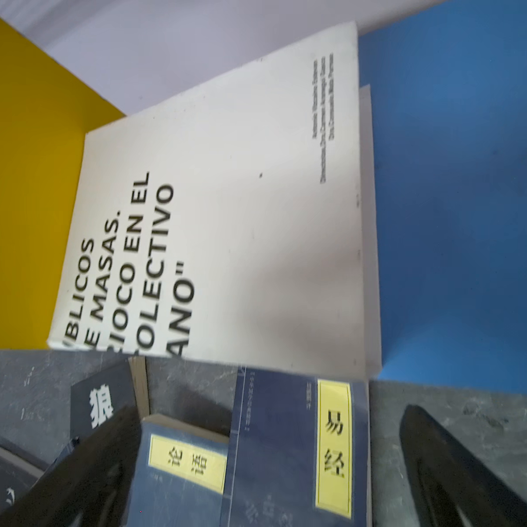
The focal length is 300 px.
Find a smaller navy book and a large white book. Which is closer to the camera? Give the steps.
Smaller navy book: at (298, 469), depth ≈ 26.0 cm
Large white book: at (219, 264), depth ≈ 14.9 cm
Comparison: 14.9 < 26.0
Answer: large white book
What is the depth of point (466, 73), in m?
0.158
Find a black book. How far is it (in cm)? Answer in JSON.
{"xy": [5, 474], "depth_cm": 46.3}
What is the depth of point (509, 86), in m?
0.146
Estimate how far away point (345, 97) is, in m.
0.135
